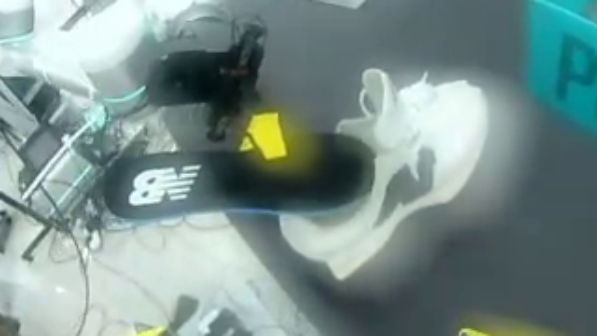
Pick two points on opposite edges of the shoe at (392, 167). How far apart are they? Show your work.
Physical size ≈ 25.2 cm
Edge pixels: (333, 272), (440, 84)
Apparent size = √((440 − 333)² + (272 − 84)²) = 216 px
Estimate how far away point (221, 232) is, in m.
1.524
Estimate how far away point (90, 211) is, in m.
1.882
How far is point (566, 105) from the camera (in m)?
0.411
